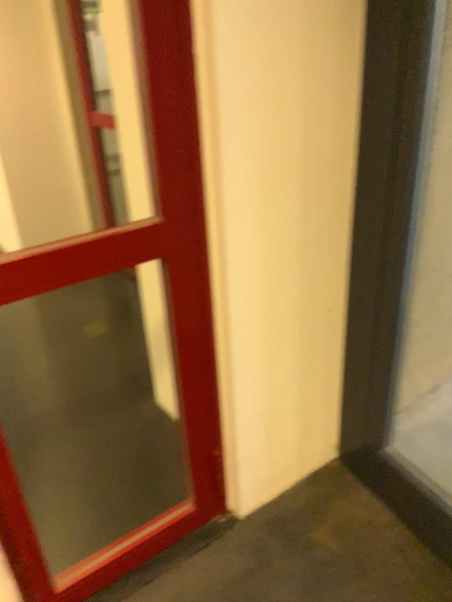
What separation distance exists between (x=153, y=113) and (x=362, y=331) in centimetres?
94

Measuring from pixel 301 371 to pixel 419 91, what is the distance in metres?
0.93

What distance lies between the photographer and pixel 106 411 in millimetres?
2322

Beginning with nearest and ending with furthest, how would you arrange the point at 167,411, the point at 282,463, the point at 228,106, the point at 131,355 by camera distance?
1. the point at 228,106
2. the point at 282,463
3. the point at 167,411
4. the point at 131,355

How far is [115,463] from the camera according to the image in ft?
6.66

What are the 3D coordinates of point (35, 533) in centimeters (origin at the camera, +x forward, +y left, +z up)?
(171, 64, -81)

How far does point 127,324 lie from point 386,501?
184cm

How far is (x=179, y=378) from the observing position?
1474mm

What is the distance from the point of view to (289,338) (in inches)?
60.5

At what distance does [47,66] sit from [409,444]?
3.15 metres

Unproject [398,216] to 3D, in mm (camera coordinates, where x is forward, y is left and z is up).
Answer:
(1489, -507, 229)

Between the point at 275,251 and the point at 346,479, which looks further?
the point at 346,479

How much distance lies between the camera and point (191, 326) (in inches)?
56.9

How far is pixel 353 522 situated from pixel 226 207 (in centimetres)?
117

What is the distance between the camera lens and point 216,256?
52.6 inches

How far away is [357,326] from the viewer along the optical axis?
64.4 inches

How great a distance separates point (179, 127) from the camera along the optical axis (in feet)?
3.96

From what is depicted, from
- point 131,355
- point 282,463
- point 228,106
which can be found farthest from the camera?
point 131,355

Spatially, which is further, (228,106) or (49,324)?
(49,324)

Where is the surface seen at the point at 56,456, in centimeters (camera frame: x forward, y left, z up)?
(210, 70, -67)

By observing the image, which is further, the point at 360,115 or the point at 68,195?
the point at 68,195

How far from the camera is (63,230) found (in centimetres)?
386

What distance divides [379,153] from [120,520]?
4.77 ft
